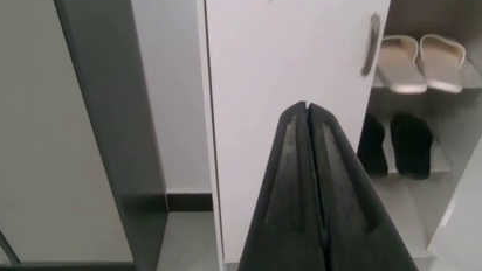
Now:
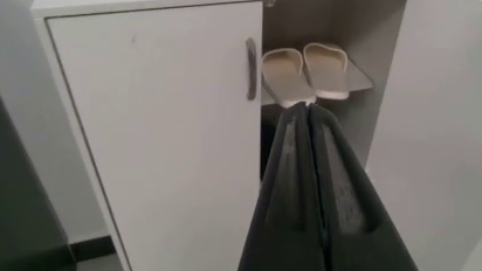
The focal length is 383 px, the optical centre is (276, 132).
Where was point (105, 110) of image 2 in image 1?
[232, 64]
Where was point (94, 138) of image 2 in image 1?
[217, 89]
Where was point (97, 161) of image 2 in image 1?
[215, 112]
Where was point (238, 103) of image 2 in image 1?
[350, 79]
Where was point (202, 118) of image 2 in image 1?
[316, 87]
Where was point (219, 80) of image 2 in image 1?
[339, 52]
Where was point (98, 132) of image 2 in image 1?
[222, 84]
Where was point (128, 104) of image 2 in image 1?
[252, 62]
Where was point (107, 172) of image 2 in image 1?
[220, 124]
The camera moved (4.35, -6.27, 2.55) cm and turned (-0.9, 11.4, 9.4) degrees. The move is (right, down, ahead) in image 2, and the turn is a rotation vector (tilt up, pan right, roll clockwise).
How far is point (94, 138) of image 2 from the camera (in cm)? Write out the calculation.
Match in image 1: (217, 89)
Lens distortion: small
With the camera's turn undone = (217, 89) rotated by (0.9, -11.4, -9.4) degrees = (128, 98)
Parallax in y = 98 - 138 = -40 px
Pixels from centre = 98 - 132 = -34 px
Depth = (focal length * move down - pixels from centre * move ahead) / parallax = (383 * (-6.27) - (-34) * 2.55) / (-40) = (-2401.41 - (-86.7)) / (-40) = -2314.71 / (-40) = 57.9 cm
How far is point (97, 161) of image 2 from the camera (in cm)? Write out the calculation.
Match in image 1: (215, 112)
Lens distortion: small
With the camera's turn undone = (215, 112) rotated by (0.9, -11.4, -9.4) degrees = (130, 122)
Parallax in y = 122 - 161 = -39 px
Pixels from centre = 122 - 132 = -10 px
Depth = (focal length * move down - pixels from centre * move ahead) / parallax = (383 * (-6.27) - (-10) * 2.55) / (-39) = (-2401.41 - (-25.5)) / (-39) = -2375.91 / (-39) = 60.9 cm
